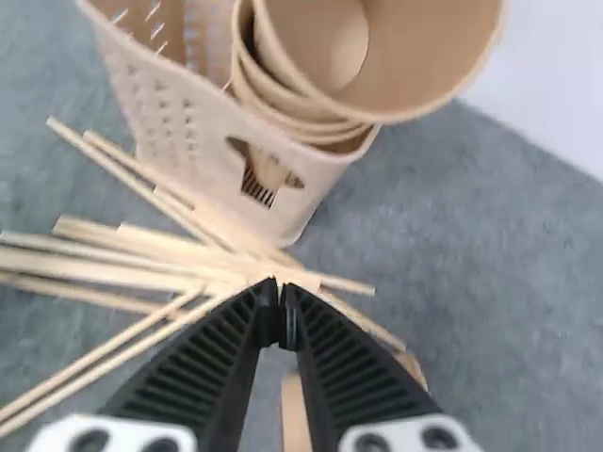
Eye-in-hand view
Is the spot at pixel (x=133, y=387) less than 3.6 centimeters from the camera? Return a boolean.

false

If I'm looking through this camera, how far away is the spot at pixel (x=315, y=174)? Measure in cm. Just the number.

20.6

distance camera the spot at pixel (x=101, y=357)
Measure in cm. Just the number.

28.5

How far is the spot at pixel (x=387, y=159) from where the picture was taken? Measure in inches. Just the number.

15.1

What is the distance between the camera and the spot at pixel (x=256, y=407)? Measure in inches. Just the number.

11.7

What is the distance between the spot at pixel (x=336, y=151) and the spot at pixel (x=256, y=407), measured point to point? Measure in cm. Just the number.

19.7

